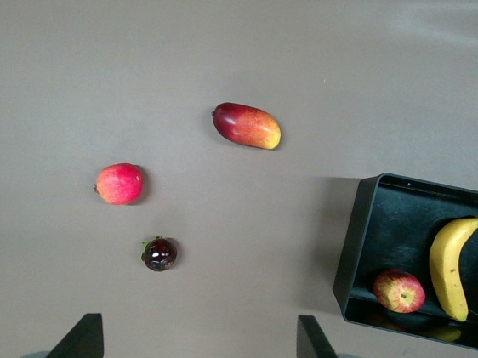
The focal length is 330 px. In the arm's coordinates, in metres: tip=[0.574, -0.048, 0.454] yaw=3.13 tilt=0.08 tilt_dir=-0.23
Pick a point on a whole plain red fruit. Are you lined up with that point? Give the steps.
Whole plain red fruit: pixel (120, 182)
Where the gripper would land: (233, 223)
Error right in the picture: about -0.189 m
Error up in the picture: about 0.080 m
Picture right, in the arm's axes = (cos(yaw), sin(yaw)) = (cos(3.13), sin(3.13)) = (-1.000, 0.012)
Picture up, in the arm's axes = (-sin(yaw), cos(yaw)) = (-0.012, -1.000)
Move = error right * picture right + error up * picture up = -0.189 * (-1.000, 0.012) + 0.080 * (-0.012, -1.000) = (0.188, -0.082) m
New position = tip + move = (0.574, -0.048) + (0.188, -0.082) = (0.762, -0.130) m
Length of the move = sqrt(0.188^2 + (-0.082)^2) = 0.205 m
Lined up (within 0.02 m)? 0.205 >= 0.02, so no
